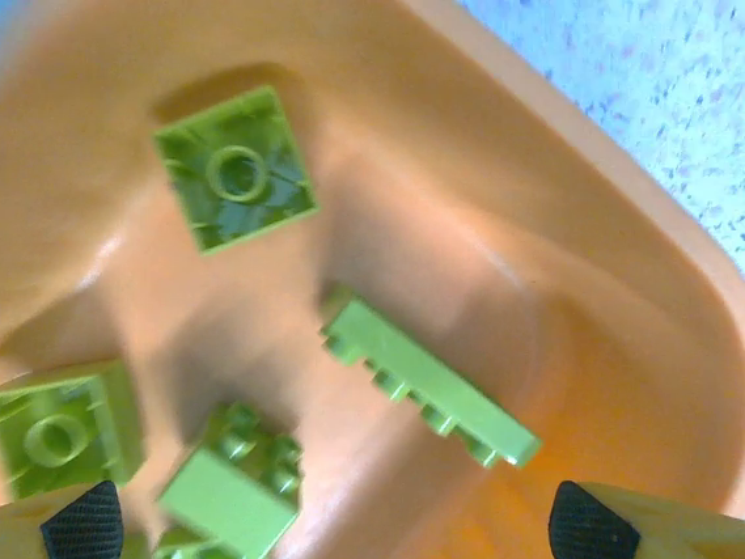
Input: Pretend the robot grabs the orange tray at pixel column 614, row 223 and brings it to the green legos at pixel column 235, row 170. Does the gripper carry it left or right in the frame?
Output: Left
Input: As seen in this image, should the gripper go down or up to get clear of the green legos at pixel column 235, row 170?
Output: Down
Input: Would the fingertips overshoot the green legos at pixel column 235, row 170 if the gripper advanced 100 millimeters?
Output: Yes
